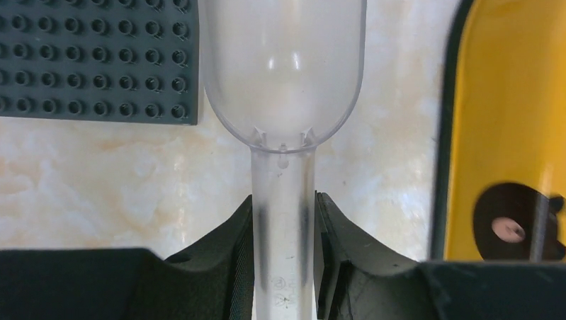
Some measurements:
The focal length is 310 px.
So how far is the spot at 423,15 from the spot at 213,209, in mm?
roughly 181mm
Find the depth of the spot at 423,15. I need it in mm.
roughly 184mm
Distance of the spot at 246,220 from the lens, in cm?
roughly 10.7cm
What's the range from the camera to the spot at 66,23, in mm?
roughly 186mm
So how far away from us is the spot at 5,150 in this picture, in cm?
roughly 20.6cm
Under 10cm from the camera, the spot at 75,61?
no
